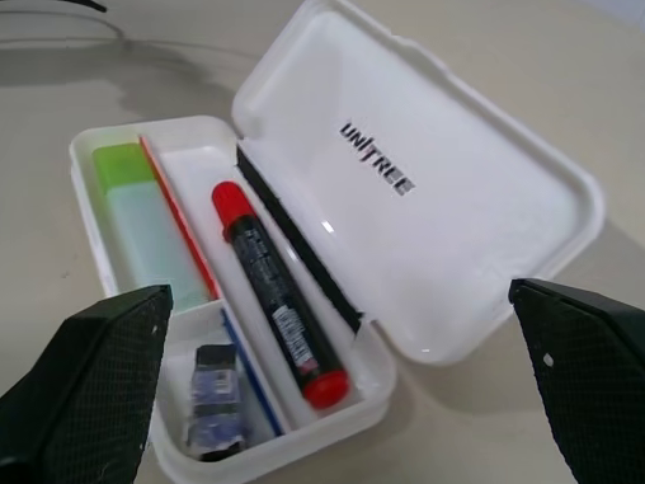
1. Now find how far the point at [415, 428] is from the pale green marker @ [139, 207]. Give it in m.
0.164 m.
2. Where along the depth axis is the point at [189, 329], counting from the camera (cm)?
20.2 cm.
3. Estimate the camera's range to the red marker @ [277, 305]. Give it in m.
0.206 m.
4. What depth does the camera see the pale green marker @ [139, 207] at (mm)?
245 mm.
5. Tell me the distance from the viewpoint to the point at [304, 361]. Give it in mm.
187 mm.
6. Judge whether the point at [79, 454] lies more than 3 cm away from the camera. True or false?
True.
